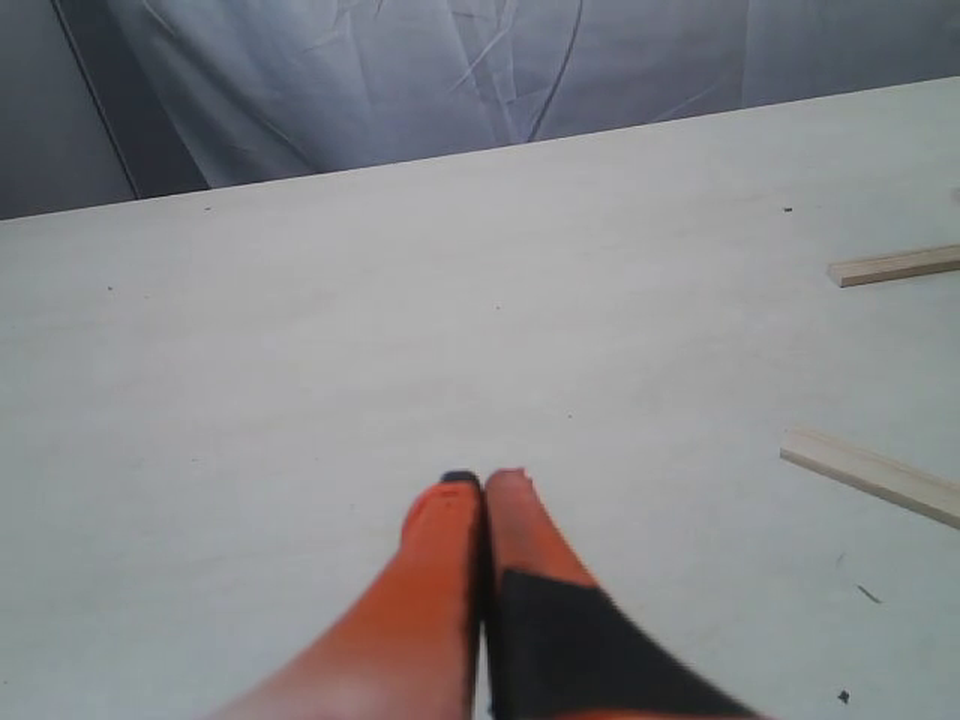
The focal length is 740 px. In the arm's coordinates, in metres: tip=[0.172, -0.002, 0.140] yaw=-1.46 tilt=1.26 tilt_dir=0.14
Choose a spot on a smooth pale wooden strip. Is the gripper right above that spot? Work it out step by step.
Smooth pale wooden strip: at (911, 488)
Going straight down, the gripper lands: below the image
Offset right in the image ≈ 0.169 m
Offset up in the image ≈ 0.131 m
Image right, in the arm's axes = (cos(yaw), sin(yaw)) = (cos(-1.46), sin(-1.46)) = (0.111, -0.994)
Image up, in the arm's axes = (-sin(yaw), cos(yaw)) = (0.994, 0.111)
Move = offset right × image right + offset up × image up = 0.169 × (0.111, -0.994) + 0.131 × (0.994, 0.111) = (0.149, -0.153) m
Target = tip + move = (0.172, -0.002) + (0.149, -0.153) = (0.321, -0.155) m
Length of the move = √(0.149² + (-0.153)²) = 0.214 m
Lined up (within 0.02 m)? 0.214 ≥ 0.02, so no
